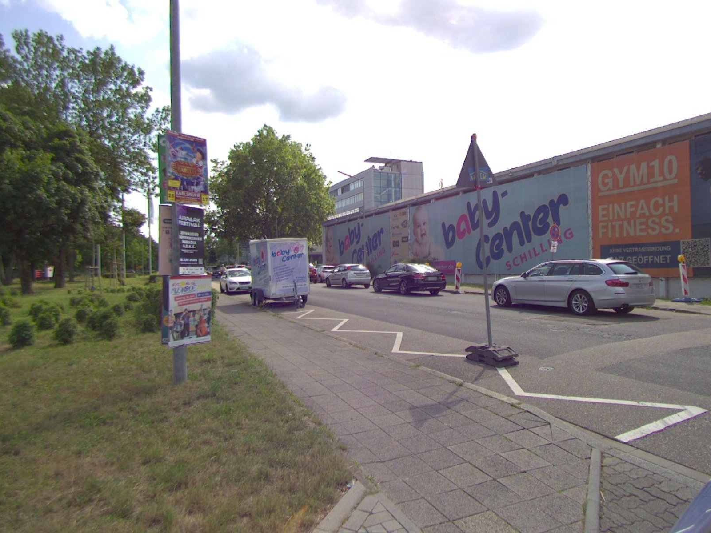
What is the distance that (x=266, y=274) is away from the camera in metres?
16.6

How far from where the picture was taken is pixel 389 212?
4453cm

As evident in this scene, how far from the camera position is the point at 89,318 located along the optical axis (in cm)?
994

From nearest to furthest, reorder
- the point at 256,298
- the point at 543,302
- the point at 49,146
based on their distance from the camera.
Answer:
the point at 543,302, the point at 256,298, the point at 49,146

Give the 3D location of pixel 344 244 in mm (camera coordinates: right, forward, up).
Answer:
(-1392, 55070, 2716)

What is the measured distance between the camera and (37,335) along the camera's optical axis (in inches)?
367

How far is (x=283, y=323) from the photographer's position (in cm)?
1141

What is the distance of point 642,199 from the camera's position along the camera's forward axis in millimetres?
21165

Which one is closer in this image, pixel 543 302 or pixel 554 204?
pixel 543 302

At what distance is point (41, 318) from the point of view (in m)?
10.2

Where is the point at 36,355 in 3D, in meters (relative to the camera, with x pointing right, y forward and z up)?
(-5.13, 7.29, -1.38)

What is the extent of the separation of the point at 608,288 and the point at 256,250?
12545 millimetres

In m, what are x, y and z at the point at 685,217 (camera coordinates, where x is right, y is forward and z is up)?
(14.92, 19.47, 2.11)

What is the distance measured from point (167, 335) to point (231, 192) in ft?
197

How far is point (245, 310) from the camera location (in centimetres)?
1518

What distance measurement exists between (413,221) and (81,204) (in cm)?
2544

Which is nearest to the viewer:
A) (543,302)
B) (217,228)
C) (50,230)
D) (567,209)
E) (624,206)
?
(543,302)

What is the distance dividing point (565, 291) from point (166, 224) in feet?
33.7

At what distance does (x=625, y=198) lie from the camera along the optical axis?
72.1 feet

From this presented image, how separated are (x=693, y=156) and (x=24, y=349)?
24349 mm

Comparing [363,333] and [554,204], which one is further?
[554,204]

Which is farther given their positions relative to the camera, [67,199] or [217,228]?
[217,228]

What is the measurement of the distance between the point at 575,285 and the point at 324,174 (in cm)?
6365
